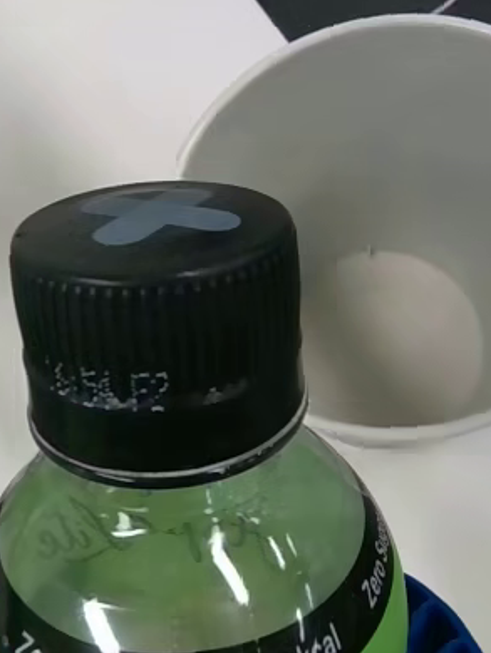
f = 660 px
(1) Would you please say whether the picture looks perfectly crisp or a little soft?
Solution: The picture looks a little soft, with some fine details blurred.
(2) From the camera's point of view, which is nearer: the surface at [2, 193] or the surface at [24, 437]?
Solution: the surface at [24, 437]
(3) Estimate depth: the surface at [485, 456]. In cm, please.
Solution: approx. 48.1 cm
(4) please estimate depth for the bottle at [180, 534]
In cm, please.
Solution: approx. 9.0 cm
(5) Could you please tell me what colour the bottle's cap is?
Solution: Mostly black
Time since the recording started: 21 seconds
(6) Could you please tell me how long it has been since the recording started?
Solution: It has been 21 seconds since the recording started.
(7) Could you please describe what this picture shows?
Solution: A close-up of a capped bottle with a cross-shaped mark on its lid stands in front of an open, empty cup on a pale surface, with part of a blue object at the lower right.
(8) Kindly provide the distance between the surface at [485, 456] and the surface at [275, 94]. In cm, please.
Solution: approx. 29.5 cm
